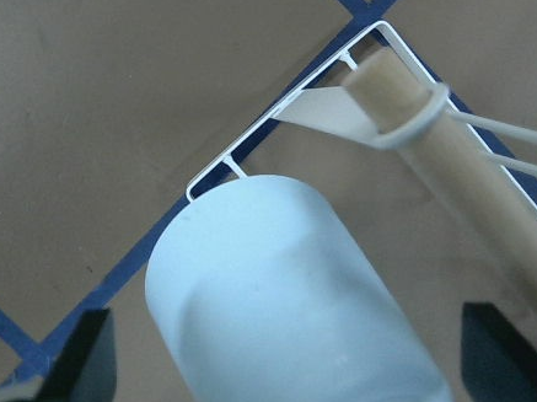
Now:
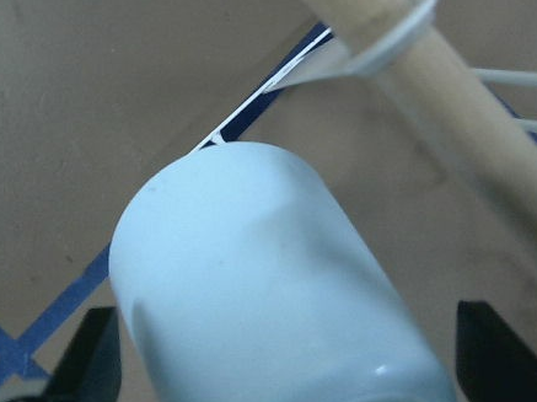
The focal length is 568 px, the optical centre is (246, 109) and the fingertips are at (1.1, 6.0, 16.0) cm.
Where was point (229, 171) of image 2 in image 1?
[255, 204]
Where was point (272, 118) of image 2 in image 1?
[277, 139]
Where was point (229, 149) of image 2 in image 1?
[254, 183]
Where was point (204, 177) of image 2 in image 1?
[233, 209]
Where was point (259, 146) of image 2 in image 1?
[280, 180]
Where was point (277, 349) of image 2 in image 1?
[309, 362]
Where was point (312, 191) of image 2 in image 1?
[328, 221]
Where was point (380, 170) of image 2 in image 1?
[374, 187]
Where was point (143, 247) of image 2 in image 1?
[182, 272]
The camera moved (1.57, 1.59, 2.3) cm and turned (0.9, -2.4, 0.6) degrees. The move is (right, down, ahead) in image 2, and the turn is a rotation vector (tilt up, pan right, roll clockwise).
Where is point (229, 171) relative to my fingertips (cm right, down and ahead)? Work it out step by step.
Same point in image 1: (255, 204)
Lens distortion: small
Corrected for the turn = (255, 204) rotated by (-0.9, 2.4, -0.6) degrees = (280, 213)
Disparity in x = 280 - 229 = 51 px
Pixels from centre = 280 - 246 = 34 px
Depth = (focal length * move right - pixels from centre * move ahead) / disparity = (568 * 1.57 - 34 * 2.3) / 51 = (891.76 - 78.2) / 51 = 813.56 / 51 = 16.0 cm
Right of the camera = (x - centre x) * depth / focal length = (229 - 246) * 16.0 / 568 = -0.5 cm
Down from the camera = (y - centre y) * depth / focal length = (171 - 109) * 16.0 / 568 = 1.7 cm
Offset = (right, down, depth) - fingertips = (-0.5, 1.7, 16.0) - (1.1, 6.0, 16.0) = (-1.6, -4.3, 0.0) cm
Between the fingers? no
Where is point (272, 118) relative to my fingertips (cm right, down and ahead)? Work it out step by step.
Same point in image 1: (277, 139)
Lens distortion: small
Corrected for the turn = (277, 139) rotated by (-0.9, 2.4, -0.6) degrees = (301, 148)
Disparity in y = 148 - 118 = 30 px
Pixels from centre = 148 - 109 = 39 px
Depth = (focal length * move down - pixels from centre * move ahead) / disparity = (568 * 1.59 - 39 * 2.3) / 30 = (903.12 - 89.7) / 30 = 813.42 / 30 = 27.1 cm
Right of the camera = (x - centre x) * depth / focal length = (272 - 246) * 27.1 / 568 = 1.2 cm
Down from the camera = (y - centre y) * depth / focal length = (118 - 109) * 27.1 / 568 = 0.4 cm
Offset = (right, down, depth) - fingertips = (1.2, 0.4, 27.1) - (1.1, 6.0, 16.0) = (0.1, -5.6, 11.1) cm
Between the fingers? no
